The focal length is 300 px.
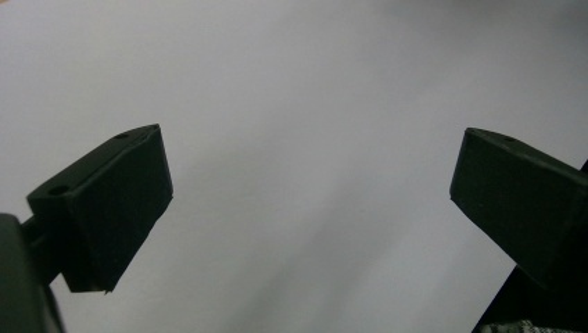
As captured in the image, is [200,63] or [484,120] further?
[200,63]

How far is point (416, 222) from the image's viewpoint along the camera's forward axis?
0.555ft

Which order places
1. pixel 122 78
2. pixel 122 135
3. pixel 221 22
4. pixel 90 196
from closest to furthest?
1. pixel 90 196
2. pixel 122 135
3. pixel 122 78
4. pixel 221 22

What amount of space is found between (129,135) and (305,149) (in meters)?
0.129

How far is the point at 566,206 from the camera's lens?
61 millimetres

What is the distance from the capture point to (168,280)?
0.158 metres

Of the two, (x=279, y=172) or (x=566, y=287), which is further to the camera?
(x=279, y=172)

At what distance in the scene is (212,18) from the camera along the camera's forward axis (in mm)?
284

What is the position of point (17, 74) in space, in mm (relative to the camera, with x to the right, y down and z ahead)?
(-236, -79, 255)

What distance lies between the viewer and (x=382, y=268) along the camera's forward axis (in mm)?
157

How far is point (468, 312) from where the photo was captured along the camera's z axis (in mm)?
144

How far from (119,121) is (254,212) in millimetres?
129

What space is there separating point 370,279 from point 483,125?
133 mm

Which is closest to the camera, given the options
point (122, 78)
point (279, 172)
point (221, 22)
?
point (279, 172)

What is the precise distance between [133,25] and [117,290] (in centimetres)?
24.5

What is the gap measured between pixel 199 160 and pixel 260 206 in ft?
0.178

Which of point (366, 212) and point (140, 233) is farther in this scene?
point (366, 212)

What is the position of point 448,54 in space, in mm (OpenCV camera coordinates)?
(126, -90, 241)

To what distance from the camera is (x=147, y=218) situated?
0.261 feet

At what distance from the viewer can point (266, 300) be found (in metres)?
0.151

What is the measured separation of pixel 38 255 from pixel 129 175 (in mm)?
24

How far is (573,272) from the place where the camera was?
0.208 ft

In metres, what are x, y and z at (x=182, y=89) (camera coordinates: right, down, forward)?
(-0.087, -0.060, 0.235)
